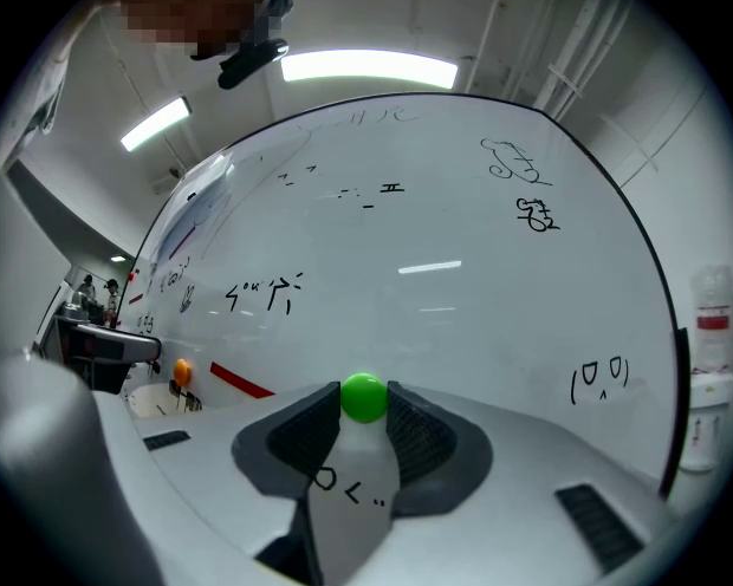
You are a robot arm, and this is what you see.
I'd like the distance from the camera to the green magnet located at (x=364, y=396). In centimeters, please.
About 10.8 centimeters
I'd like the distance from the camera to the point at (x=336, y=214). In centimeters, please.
About 16.4 centimeters
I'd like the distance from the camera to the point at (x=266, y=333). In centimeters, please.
About 13.3 centimeters
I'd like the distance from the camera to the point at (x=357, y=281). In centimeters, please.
About 13.5 centimeters
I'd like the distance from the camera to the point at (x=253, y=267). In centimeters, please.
About 16.2 centimeters
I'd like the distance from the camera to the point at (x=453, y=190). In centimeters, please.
About 15.1 centimeters
